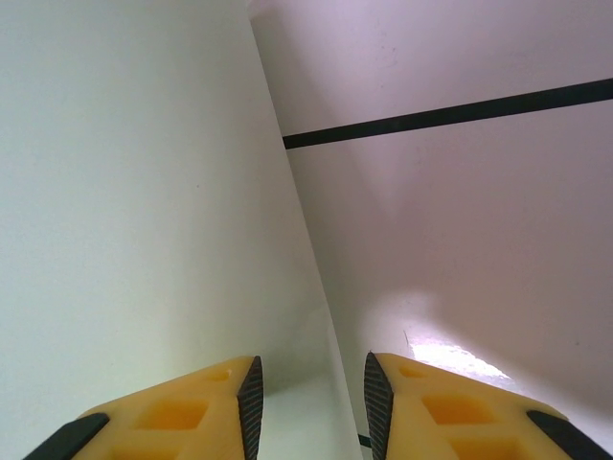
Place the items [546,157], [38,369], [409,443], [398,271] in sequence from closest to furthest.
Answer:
[409,443] < [546,157] < [398,271] < [38,369]

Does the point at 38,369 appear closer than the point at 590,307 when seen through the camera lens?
No

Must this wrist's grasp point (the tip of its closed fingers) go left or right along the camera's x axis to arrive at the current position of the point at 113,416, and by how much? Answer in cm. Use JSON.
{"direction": "left", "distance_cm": 3.5}

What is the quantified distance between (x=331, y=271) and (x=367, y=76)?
2.28 inches

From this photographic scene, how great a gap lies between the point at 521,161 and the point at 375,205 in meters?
0.038

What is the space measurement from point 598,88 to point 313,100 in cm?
6.8

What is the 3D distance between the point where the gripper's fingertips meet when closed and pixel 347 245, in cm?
3.9

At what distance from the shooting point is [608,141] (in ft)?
0.248

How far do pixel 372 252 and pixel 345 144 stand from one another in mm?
32

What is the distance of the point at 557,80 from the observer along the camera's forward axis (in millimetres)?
78

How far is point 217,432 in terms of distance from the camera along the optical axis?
60 millimetres

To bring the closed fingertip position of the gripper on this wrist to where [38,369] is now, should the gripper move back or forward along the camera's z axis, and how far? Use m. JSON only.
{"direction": "forward", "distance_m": 0.035}

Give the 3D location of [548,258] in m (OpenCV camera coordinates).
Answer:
(0.055, 0.006, 0.086)

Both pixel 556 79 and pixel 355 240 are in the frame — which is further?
pixel 355 240

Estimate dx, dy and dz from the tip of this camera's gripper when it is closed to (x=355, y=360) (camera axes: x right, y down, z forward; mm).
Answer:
(14, 7, 29)

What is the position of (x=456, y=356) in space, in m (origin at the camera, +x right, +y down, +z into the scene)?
(0.041, 0.033, 0.103)

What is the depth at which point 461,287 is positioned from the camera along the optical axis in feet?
0.323

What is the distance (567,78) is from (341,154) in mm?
55

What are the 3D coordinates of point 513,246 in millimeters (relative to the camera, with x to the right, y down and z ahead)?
(49, 3, 89)

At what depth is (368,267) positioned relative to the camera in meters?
0.113

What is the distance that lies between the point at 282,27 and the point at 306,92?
0.021m

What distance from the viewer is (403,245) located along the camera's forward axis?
105 mm

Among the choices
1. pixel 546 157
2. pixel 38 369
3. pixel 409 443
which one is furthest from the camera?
pixel 38 369

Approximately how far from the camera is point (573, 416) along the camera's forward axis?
9.0 centimetres

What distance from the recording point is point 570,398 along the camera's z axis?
0.293 feet

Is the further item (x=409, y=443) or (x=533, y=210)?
(x=533, y=210)

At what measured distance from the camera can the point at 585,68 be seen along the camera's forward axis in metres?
0.075
